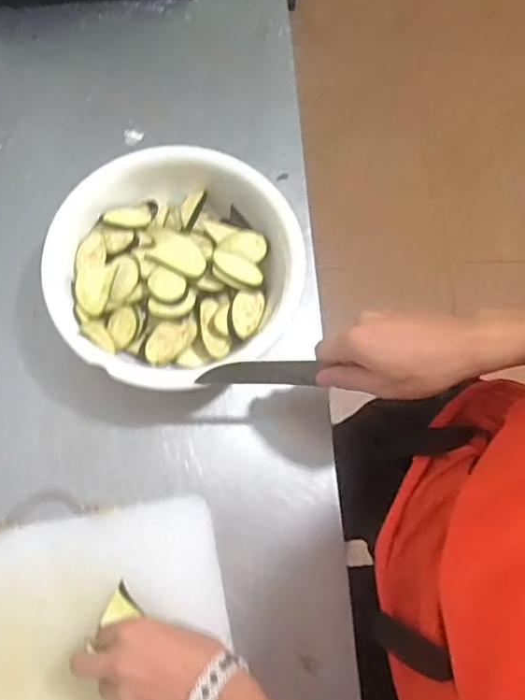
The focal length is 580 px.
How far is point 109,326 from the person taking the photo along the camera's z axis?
0.565m

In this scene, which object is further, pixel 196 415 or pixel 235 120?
pixel 235 120

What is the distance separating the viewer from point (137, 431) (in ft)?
1.907

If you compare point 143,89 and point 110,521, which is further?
point 143,89

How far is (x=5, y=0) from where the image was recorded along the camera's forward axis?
2.315 feet

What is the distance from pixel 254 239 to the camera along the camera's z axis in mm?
598

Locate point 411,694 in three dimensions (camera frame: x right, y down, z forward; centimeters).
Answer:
(10.8, 25.8, 47.8)

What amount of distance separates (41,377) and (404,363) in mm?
364

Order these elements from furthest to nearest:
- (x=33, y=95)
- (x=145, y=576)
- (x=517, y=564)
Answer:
(x=33, y=95), (x=145, y=576), (x=517, y=564)

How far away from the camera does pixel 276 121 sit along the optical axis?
0.755m

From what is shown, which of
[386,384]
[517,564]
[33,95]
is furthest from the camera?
[33,95]

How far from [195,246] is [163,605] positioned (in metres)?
0.339

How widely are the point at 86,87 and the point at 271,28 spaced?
258 mm

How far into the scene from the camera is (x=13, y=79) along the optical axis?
68.8 centimetres

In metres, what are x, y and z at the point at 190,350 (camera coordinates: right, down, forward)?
(-0.074, -0.001, 0.570)

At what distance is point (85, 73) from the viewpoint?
0.711m

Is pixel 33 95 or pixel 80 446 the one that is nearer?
pixel 80 446

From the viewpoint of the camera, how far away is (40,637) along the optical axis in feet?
1.669

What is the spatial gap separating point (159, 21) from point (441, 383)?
60.7 cm

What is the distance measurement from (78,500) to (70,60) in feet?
1.820

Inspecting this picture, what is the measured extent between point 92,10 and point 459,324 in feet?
2.072

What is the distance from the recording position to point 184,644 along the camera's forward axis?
44.6 cm

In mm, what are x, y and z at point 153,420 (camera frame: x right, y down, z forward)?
(-113, 71, 587)
